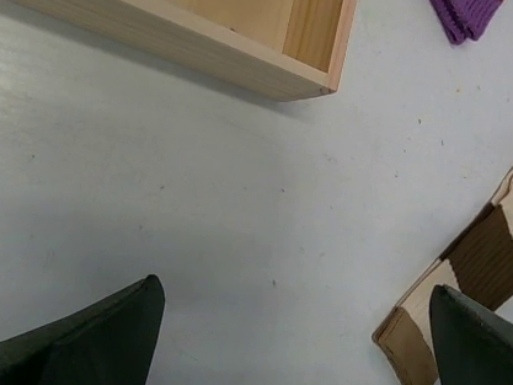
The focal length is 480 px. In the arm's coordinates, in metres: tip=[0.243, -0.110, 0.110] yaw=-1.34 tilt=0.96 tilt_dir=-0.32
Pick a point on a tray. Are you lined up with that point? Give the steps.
Tray: pixel (318, 11)
Where the gripper would land if it went straight down: (177, 252)
Offset right in the picture ≈ 0.058 m
Offset up in the picture ≈ 0.115 m
Picture right, in the arm's axes = (cos(yaw), sin(yaw)) = (cos(-1.34), sin(-1.34)) = (0.229, -0.973)
Picture up, in the arm's axes = (-sin(yaw), cos(yaw)) = (0.973, 0.229)
Move = offset right × picture right + offset up × picture up = 0.058 × (0.229, -0.973) + 0.115 × (0.973, 0.229) = (0.125, -0.030) m
Goal = tip + move = (0.243, -0.110) + (0.125, -0.030) = (0.368, -0.140) m
Length of the move = √(0.125² + (-0.030)²) = 0.129 m
Lined up (within 0.02 m)? 0.129 ≥ 0.02, so no
